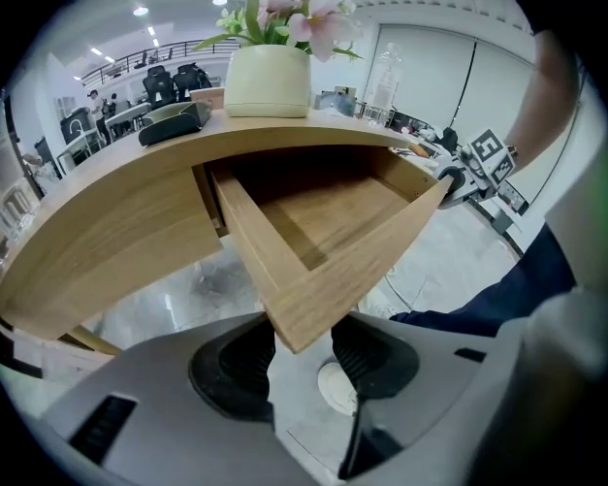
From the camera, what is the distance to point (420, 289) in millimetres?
581

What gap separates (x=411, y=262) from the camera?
0.65 metres

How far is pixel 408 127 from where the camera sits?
1.89 meters

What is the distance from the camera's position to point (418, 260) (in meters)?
0.67

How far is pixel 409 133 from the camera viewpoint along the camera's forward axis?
74.79 inches

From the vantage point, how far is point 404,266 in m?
0.63

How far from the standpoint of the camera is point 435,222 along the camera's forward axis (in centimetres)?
91.8

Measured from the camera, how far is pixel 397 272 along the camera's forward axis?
1.983 ft

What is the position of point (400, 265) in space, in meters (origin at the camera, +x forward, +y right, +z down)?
(0.629, 0.467, 0.108)

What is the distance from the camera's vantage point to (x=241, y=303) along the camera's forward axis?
482mm
